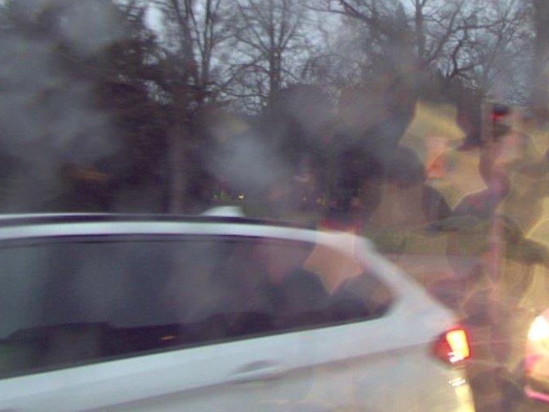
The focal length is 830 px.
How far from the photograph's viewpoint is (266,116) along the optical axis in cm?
4878

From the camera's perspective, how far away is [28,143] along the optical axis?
88.9 feet

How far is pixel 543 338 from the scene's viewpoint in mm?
6351

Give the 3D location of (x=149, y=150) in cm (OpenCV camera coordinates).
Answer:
(-426, -185, 2843)

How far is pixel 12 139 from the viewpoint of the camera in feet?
87.4

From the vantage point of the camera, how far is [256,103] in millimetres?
47608

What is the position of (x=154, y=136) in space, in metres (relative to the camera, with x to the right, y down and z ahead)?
(-4.21, -2.33, 29.14)

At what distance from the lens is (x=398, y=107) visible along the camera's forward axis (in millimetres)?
50307

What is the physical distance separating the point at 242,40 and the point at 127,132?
260 inches

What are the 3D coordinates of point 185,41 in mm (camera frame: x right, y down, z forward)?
(-2216, -3983, 20904)

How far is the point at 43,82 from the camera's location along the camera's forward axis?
29942 mm

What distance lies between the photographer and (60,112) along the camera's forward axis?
28.7 metres

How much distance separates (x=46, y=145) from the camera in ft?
84.9
